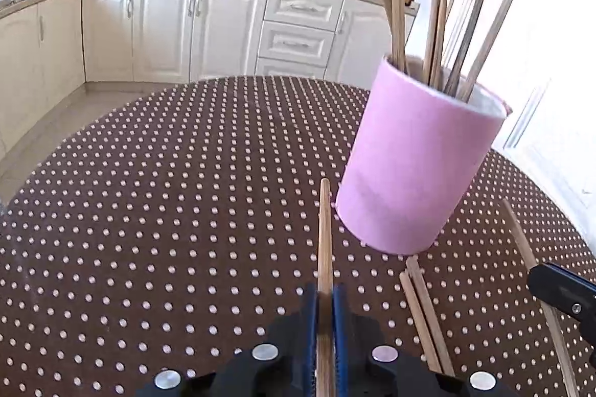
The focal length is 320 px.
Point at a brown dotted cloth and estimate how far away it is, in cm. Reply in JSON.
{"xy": [154, 247], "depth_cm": 16.2}
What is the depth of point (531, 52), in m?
0.43
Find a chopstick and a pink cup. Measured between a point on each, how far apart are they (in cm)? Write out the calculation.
Chopstick: pixel (491, 35), depth ≈ 16.5 cm
Pink cup: pixel (420, 148), depth ≈ 15.1 cm
Gap in the image plane ≈ 10.7 cm
Depth gap = 16.5 − 15.1 = 1.4 cm
Straight-line distance = √(gap in the image plane² + depth gap²) = √(10.7² + 1.4²) = 10.8 cm
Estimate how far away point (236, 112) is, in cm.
28.9
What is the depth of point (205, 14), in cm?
136.7
